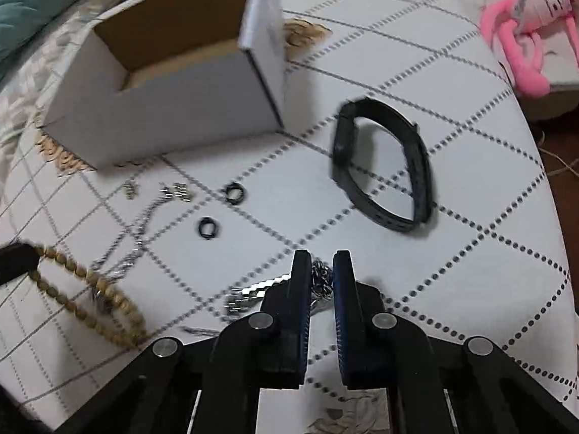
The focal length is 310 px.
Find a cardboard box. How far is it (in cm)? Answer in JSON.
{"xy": [122, 102], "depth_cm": 15.4}
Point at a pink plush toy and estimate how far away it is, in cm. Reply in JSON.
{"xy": [521, 13], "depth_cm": 49.7}
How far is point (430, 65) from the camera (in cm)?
20.5
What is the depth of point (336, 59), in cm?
22.0
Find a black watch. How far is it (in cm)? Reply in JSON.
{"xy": [367, 107], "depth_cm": 17.2}
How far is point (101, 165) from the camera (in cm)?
21.5
